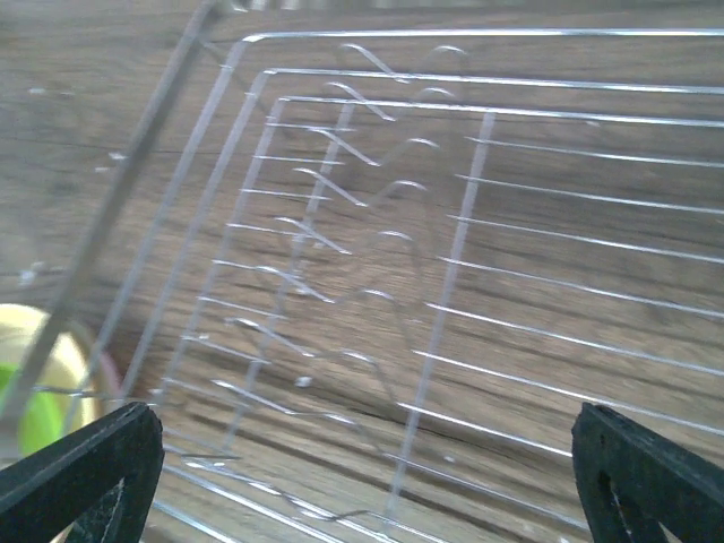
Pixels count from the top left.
**What's the approach distance from the fingertips to the dish rack @ (448, 240)?
(A) 0.310 m (B) 0.617 m (C) 0.437 m (D) 0.220 m**
D

**how far the green dish @ (41, 424) from gripper fingers
(A) 0.638 m (B) 0.315 m**
B

**Operator question: is the dish rack @ (448, 240) to the gripper's left in this view?
(A) Yes (B) No**
B

